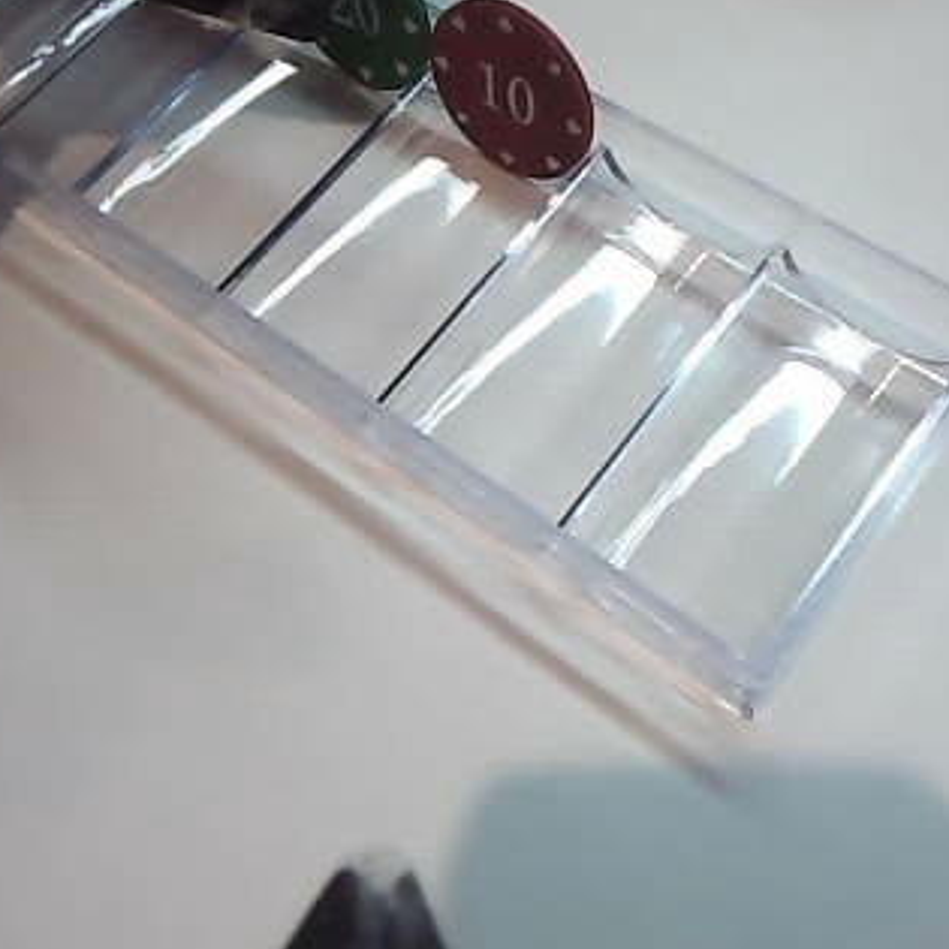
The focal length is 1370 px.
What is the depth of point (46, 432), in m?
0.263
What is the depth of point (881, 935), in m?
0.206
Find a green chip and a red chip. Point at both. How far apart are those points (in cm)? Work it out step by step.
Green chip: pixel (375, 37), depth ≈ 27.5 cm
Red chip: pixel (507, 76), depth ≈ 25.7 cm
Offset in the image plane ≈ 2.9 cm
Depth offset = 27.5 − 25.7 = 1.8 cm
Total distance = √(offset in the image plane² + depth offset²) = √(2.9² + 1.8²) = 3.4 cm
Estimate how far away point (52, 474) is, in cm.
25.8
